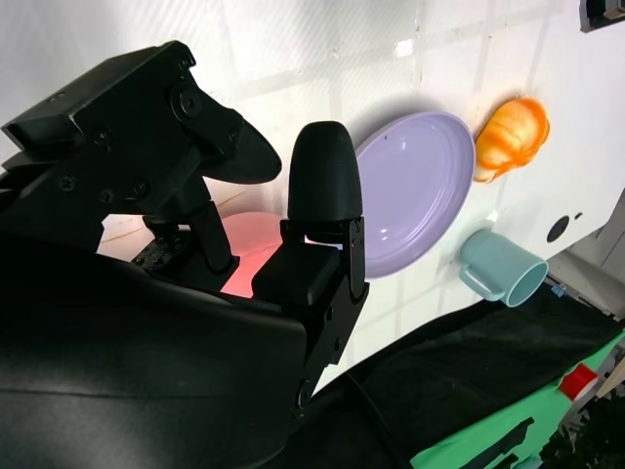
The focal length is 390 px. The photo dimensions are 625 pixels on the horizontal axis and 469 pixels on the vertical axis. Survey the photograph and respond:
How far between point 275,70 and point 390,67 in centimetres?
10.9

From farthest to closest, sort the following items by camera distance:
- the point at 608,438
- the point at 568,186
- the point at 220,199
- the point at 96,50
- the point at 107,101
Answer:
the point at 608,438 > the point at 568,186 > the point at 220,199 > the point at 96,50 > the point at 107,101

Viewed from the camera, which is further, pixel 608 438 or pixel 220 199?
pixel 608 438

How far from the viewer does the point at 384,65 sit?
331mm

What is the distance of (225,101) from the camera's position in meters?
0.279

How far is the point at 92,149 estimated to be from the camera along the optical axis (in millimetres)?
69

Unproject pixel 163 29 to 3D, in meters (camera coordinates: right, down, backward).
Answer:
(-0.094, -0.129, -0.236)

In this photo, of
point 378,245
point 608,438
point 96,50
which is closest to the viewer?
point 96,50

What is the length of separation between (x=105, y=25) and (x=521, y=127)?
15.41 inches

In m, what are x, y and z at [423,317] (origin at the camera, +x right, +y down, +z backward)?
(0.172, 0.127, -0.613)

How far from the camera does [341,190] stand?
4.84 inches

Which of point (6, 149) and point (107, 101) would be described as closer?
point (107, 101)

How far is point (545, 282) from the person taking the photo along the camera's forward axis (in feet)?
3.314

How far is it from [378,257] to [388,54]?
219 mm

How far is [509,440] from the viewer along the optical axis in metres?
0.930

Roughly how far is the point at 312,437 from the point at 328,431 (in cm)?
3.6

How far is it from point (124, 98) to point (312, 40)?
24.9 centimetres

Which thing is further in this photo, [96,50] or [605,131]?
[605,131]

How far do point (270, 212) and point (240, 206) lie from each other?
3.0 cm

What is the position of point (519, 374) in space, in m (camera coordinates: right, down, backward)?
(0.456, 0.308, -0.854)

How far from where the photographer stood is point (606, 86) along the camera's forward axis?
528 millimetres

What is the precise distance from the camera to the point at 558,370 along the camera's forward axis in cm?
86.9

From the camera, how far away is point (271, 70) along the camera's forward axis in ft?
0.933
